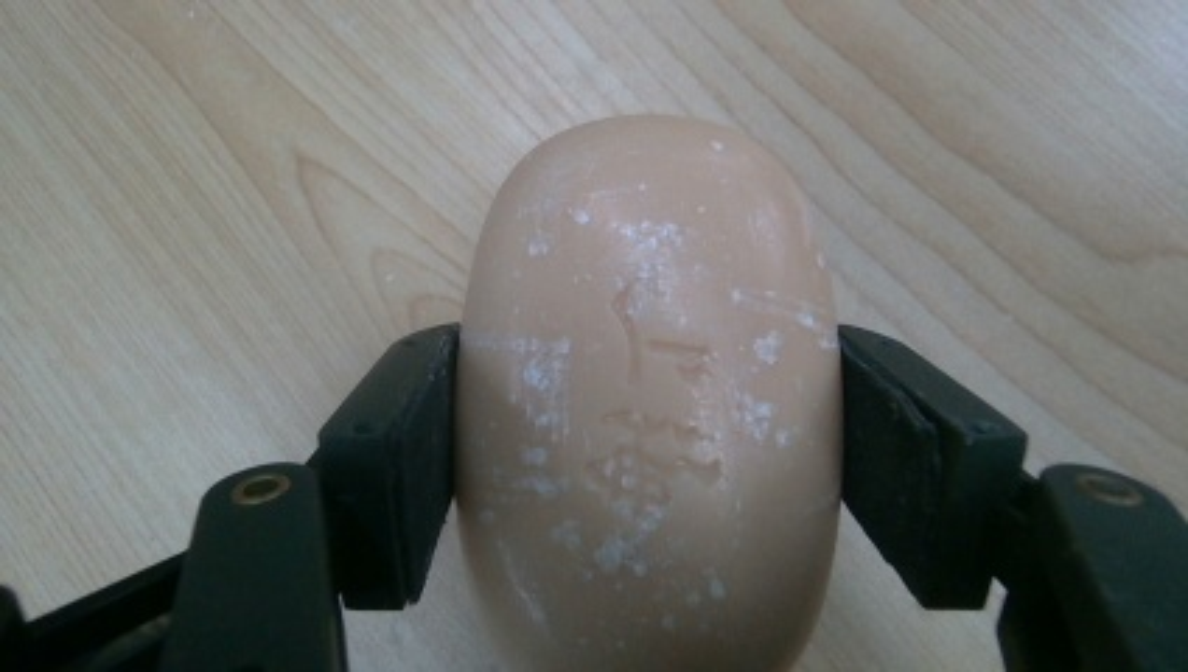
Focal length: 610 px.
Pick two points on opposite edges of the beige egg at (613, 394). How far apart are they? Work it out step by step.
Actual size ≈ 5.0 cm
Edges: (458, 394), (839, 394)
Size in the image = 839 − 458 = 381 px
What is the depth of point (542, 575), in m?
0.071
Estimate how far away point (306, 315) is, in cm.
14.2
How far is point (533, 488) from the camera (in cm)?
7.2
